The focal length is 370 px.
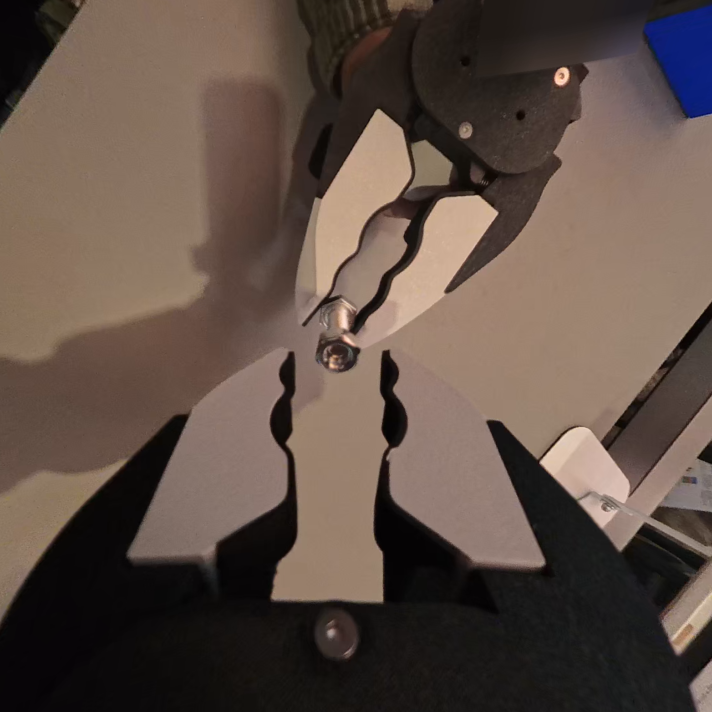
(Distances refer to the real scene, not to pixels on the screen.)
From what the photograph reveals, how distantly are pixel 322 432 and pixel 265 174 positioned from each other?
20.4 centimetres

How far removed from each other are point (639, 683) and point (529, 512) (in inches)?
1.04

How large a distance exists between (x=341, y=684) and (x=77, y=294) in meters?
0.278

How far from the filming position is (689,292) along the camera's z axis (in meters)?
0.435

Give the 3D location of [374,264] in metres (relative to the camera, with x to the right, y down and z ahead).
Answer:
(0.014, -0.072, 0.302)

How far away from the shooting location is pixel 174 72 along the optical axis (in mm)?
232

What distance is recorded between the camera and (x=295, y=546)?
13.06 inches

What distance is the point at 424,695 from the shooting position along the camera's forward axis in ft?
0.136

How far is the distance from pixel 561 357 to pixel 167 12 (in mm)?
418

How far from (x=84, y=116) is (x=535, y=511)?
11.86 inches

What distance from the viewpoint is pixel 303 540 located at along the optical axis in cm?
33.3

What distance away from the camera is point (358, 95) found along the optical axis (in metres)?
0.152

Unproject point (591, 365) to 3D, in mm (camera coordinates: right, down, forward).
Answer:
(252, 12, 409)

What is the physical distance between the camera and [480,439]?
8.8 cm

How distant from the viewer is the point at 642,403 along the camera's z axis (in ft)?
1.483

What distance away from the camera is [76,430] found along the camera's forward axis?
0.250 metres

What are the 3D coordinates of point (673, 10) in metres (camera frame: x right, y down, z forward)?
(0.081, -0.088, 0.105)

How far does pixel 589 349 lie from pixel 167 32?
1.449ft
